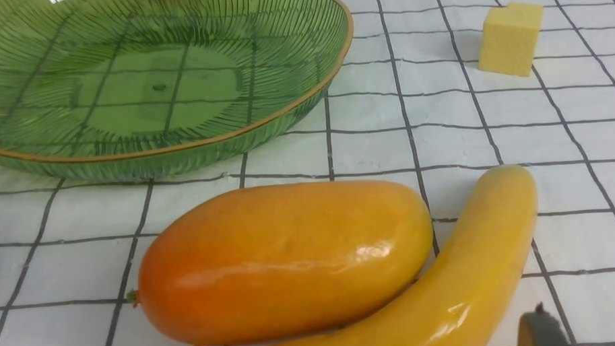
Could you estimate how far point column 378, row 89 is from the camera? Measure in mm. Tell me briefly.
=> Point column 378, row 89 has a depth from the camera of 409mm.
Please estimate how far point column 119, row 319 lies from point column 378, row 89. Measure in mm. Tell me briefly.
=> The vector from point column 119, row 319 to point column 378, row 89 has a length of 221mm.
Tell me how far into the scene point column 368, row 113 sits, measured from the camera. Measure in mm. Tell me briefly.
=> Seen from the camera, point column 368, row 113 lies at a depth of 389mm.
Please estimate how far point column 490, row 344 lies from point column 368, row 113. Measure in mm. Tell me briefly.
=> The distance from point column 490, row 344 to point column 368, row 113 is 181mm.
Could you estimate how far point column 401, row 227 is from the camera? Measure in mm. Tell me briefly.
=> The depth of point column 401, row 227 is 241mm.
